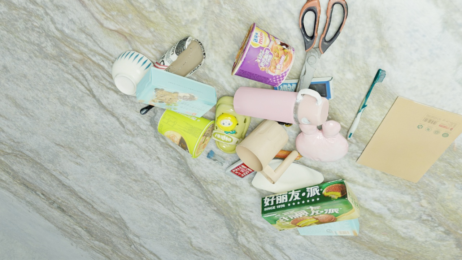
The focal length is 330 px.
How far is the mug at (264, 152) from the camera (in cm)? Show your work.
Edges: (250, 133), (286, 169)
Physical span parallel to the image plane ~ 12.2 cm
Span in pixels = sqrt((286 - 250)**2 + (169 - 133)**2) = 51 px
Distance from the camera = focal length * physical span / span in pixels = 330 * 12.2 / 51 = 78.9 cm
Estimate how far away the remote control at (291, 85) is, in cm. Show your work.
Edges: (273, 88), (333, 88)
Physical span parallel to the image plane ~ 12.9 cm
Span in pixels = 333 - 273 = 60 px
Distance from the camera = focal length * physical span / span in pixels = 330 * 12.9 / 60 = 71.0 cm
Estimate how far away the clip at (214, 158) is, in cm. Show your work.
Edges: (208, 152), (224, 162)
Physical span parallel to the image plane ~ 5.5 cm
Span in pixels = sqrt((224 - 208)**2 + (162 - 152)**2) = 19 px
Distance from the camera = focal length * physical span / span in pixels = 330 * 5.5 / 19 = 95.5 cm
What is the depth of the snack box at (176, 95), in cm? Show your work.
Edges: (139, 82), (214, 105)
Physical span parallel to the image plane ~ 18.3 cm
Span in pixels = sqrt((214 - 139)**2 + (105 - 82)**2) = 78 px
Distance from the camera = focal length * physical span / span in pixels = 330 * 18.3 / 78 = 77.4 cm
